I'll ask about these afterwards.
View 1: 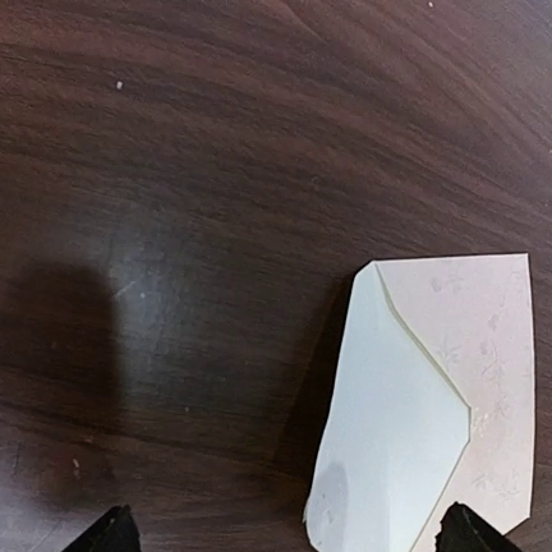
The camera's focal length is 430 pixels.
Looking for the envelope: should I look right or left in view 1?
right
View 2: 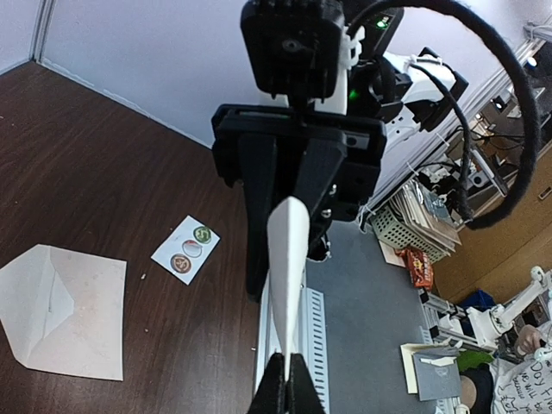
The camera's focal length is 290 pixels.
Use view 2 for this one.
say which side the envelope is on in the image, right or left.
left
